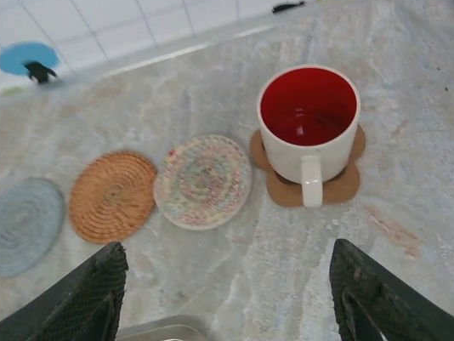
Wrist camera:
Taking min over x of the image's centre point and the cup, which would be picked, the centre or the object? the centre
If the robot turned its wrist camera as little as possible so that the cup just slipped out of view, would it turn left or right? left
